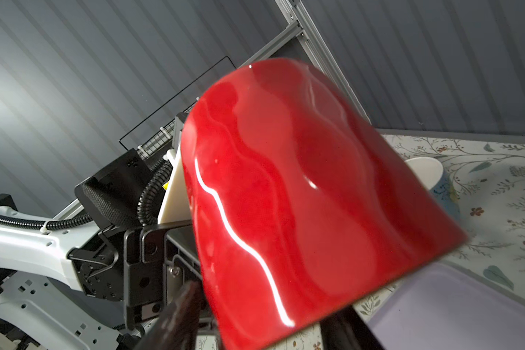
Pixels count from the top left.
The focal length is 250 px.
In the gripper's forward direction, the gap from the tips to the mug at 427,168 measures 0.232 m.
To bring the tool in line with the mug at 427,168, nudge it right.
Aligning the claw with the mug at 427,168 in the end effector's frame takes 0.237 m right and 0.084 m down.
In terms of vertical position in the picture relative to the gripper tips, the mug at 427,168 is further up.
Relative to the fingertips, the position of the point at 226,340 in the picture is lower.
